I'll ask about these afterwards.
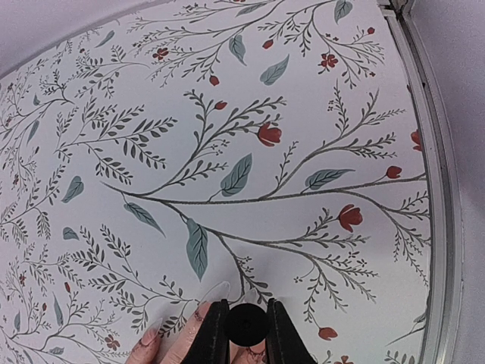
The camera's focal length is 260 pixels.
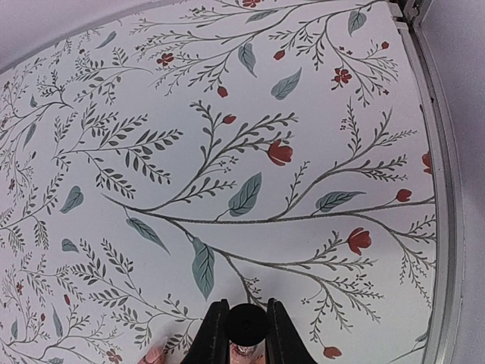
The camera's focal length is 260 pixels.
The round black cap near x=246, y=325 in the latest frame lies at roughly 7.4 cm from the camera.
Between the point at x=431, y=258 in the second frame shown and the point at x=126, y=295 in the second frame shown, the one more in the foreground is the point at x=431, y=258 in the second frame shown.
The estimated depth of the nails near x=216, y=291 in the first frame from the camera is 15.4 cm.
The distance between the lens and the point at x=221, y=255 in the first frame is 15.9 cm.
